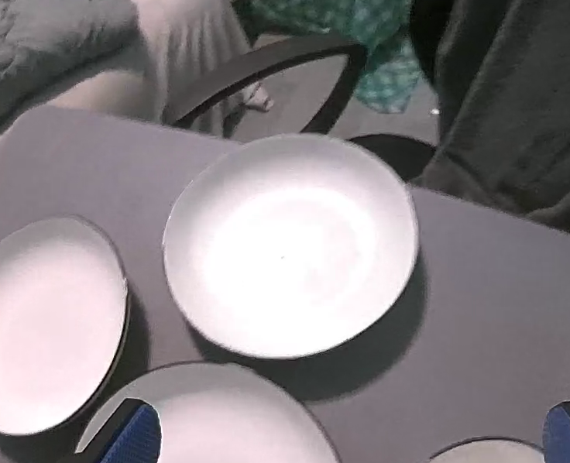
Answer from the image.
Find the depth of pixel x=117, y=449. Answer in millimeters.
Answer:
86
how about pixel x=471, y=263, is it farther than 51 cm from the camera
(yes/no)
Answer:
no
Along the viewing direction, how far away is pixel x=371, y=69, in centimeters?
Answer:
132.2
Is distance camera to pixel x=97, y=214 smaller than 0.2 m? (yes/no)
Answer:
no
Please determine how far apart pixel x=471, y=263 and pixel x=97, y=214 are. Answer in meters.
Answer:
0.285
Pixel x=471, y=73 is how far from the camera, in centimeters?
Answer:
48.2
